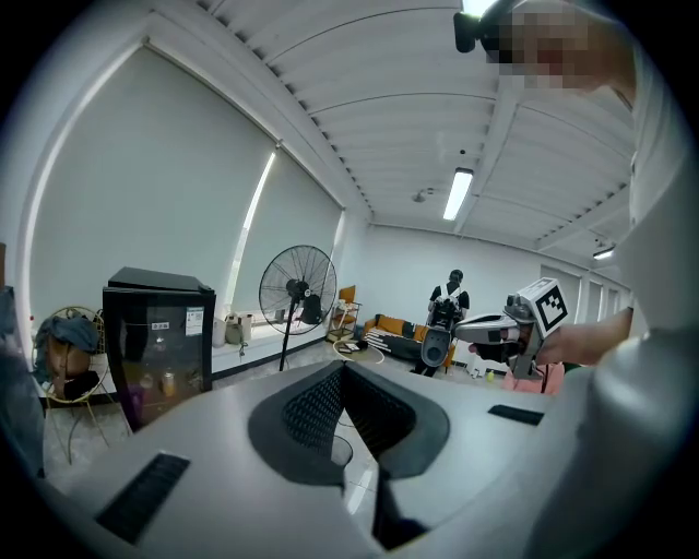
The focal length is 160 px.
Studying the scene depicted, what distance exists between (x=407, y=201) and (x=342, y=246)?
4.900 feet

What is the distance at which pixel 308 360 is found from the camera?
2.134 m

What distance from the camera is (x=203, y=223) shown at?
3.550 ft

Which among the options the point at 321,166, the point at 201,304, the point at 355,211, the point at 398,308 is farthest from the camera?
the point at 398,308

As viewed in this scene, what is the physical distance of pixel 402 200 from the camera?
2813 mm

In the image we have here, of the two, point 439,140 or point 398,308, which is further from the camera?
point 398,308

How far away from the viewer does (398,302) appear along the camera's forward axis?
344.4cm

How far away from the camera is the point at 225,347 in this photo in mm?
1252

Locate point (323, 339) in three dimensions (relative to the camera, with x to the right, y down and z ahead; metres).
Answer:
(-0.419, 1.079, 2.985)

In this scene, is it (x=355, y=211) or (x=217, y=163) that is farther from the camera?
(x=355, y=211)

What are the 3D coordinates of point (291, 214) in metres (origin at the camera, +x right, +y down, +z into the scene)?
(-0.695, -0.847, 1.944)

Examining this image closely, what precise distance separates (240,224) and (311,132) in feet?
4.410

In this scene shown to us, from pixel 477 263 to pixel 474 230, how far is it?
0.696m

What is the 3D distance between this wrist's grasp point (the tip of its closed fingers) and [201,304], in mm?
626

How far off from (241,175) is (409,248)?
10.667ft

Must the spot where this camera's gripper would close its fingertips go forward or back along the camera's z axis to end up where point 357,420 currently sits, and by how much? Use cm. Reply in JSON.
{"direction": "back", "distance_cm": 2.7}

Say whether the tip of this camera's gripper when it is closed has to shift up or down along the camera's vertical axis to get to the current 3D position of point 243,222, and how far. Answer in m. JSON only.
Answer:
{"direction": "up", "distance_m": 0.637}

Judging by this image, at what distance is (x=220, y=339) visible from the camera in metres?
1.192

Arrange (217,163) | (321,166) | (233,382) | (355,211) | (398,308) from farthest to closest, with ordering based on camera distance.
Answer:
(398,308), (355,211), (321,166), (233,382), (217,163)

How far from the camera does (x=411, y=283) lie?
132.94 inches

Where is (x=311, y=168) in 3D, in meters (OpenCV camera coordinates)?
(-0.453, -1.493, 1.910)

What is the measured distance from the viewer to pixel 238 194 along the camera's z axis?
128.7cm

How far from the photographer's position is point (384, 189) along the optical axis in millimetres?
2607

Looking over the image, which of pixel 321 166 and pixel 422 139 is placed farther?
pixel 321 166

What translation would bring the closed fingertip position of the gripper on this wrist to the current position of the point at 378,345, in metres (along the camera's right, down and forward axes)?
(0.582, 1.123, 2.776)

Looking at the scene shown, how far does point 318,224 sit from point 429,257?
2.388 meters

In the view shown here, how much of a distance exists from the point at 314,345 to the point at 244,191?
2421mm
